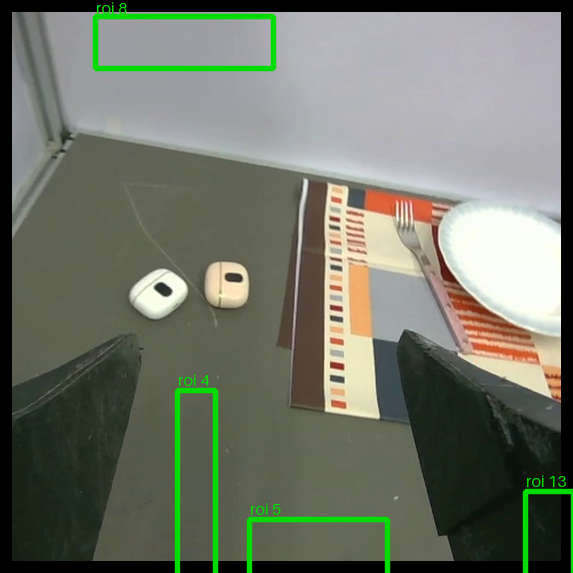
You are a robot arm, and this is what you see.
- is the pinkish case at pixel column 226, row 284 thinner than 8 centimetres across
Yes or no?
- yes
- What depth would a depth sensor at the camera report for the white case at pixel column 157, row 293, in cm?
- around 43.2 centimetres
